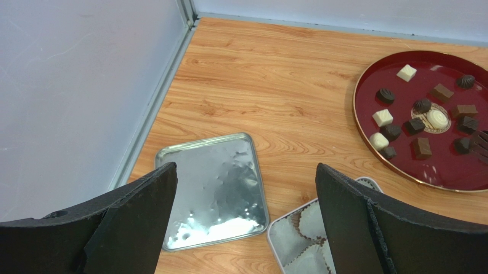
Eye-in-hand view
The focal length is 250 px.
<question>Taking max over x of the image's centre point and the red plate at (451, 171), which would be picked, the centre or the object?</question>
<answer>the object</answer>
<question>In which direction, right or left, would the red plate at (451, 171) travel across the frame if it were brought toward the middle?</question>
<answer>left</answer>
